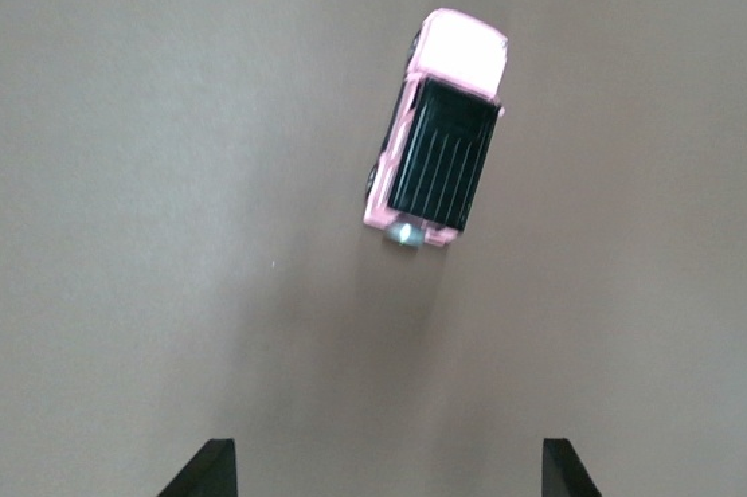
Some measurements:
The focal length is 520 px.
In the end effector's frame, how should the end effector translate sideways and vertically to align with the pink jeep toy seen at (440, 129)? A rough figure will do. right: 2 centimetres / up: 11 centimetres
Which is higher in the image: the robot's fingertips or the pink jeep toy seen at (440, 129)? the pink jeep toy seen at (440, 129)
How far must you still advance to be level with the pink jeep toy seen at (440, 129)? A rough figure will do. 11 centimetres
